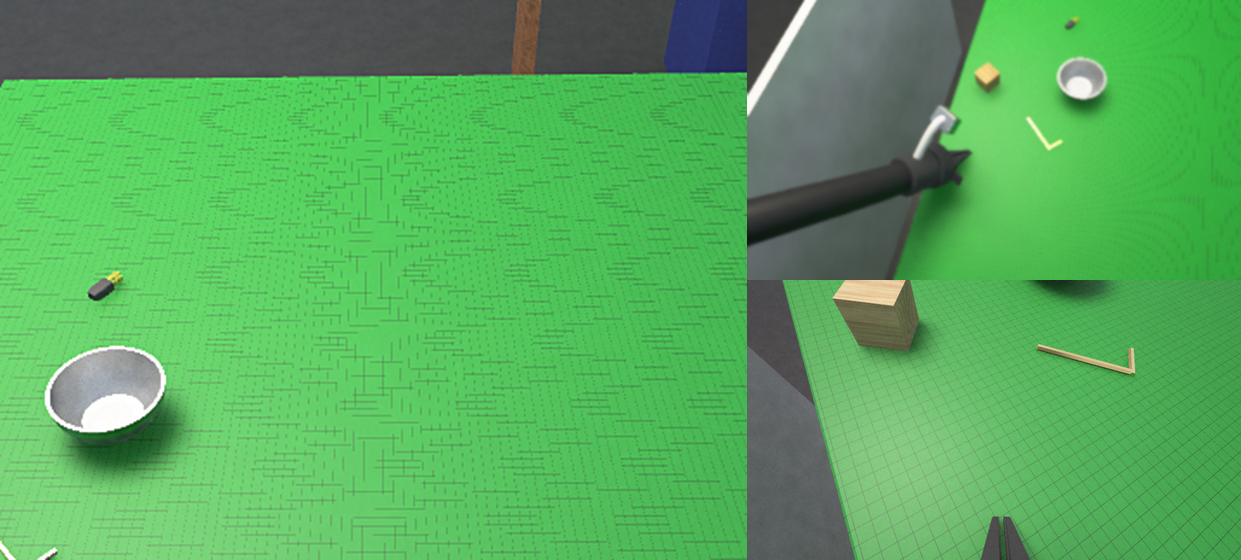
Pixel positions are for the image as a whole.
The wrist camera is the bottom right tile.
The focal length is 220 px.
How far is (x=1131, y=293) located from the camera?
0.845ft

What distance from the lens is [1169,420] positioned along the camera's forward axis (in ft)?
0.560

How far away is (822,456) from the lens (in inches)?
32.71

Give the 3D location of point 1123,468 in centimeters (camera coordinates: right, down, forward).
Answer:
(8.7, 3.3, 14.7)

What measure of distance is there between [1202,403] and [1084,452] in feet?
0.395

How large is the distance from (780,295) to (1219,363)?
2.067 m

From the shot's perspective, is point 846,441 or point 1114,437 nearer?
point 846,441

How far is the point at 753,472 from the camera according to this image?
0.485 metres

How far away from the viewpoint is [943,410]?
0.156 m

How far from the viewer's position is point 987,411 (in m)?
0.159

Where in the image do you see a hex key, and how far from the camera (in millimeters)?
[1094, 361], 189 millimeters

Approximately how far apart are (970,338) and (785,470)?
0.704 meters

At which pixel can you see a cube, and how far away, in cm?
(879,310), 15.0 cm

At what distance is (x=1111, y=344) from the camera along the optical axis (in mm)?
209

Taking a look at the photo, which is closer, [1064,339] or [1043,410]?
[1043,410]

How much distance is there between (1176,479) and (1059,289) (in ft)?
0.707

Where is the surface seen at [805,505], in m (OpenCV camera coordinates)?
(-0.524, 0.238, 0.606)

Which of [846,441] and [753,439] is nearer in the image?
[846,441]

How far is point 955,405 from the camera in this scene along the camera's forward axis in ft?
0.522
